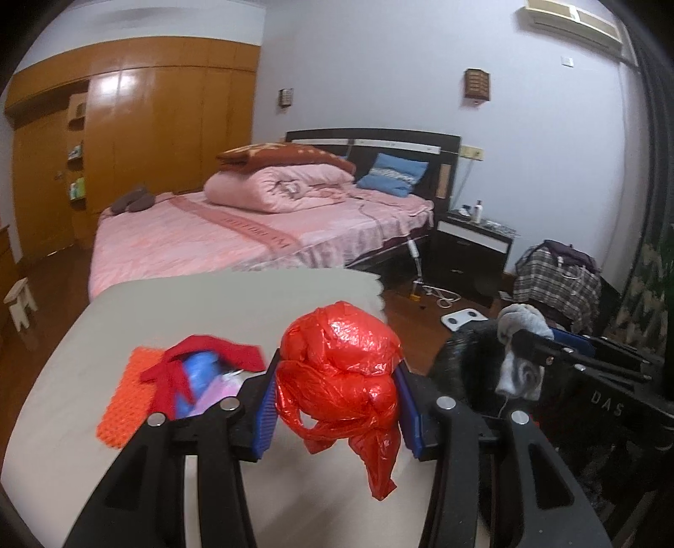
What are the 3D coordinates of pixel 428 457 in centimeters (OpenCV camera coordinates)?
(2.7, 5.1, 6.2)

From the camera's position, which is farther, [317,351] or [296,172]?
[296,172]

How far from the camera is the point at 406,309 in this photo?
53.79 inches

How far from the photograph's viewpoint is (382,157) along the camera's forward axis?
1830mm

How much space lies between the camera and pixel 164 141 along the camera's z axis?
2.179 m

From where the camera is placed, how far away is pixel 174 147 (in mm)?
2312

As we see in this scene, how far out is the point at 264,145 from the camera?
1203 mm

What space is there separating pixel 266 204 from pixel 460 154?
1.417 m

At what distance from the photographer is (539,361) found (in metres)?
0.121

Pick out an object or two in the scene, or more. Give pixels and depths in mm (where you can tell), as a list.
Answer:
- pink bed (253, 236): 889 mm
- dark nightstand (472, 253): 1388 mm
- wooden wardrobe (127, 139)
- orange mat (127, 401)
- red cloth (205, 343): 240 mm
- grey sock (520, 378): 132 mm

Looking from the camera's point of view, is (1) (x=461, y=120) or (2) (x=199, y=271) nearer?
(2) (x=199, y=271)

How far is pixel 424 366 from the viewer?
0.991m

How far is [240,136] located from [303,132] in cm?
117.3

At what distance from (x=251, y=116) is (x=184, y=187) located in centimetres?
135.1

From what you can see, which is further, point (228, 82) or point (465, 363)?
point (228, 82)

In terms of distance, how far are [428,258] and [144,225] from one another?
165.5cm

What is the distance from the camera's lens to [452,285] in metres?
1.542

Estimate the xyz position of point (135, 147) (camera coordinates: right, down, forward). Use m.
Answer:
(-2.278, -1.577, 1.925)
